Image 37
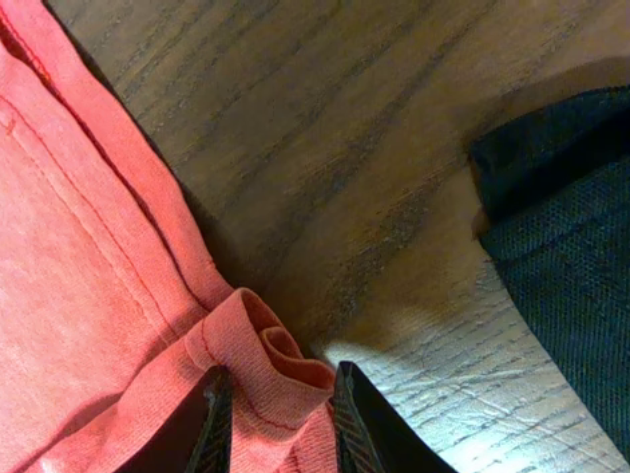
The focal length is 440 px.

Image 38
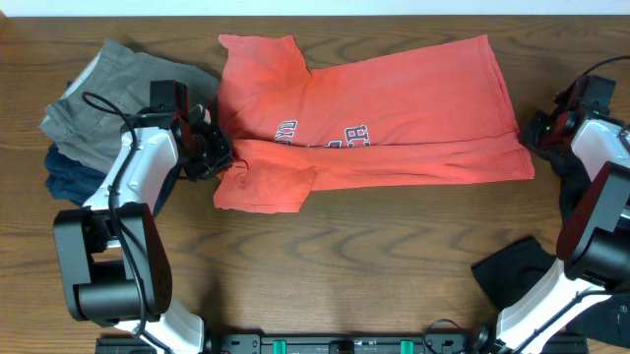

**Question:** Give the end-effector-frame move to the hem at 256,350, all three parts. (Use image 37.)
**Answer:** left 5mm; up 6mm; forward 9mm

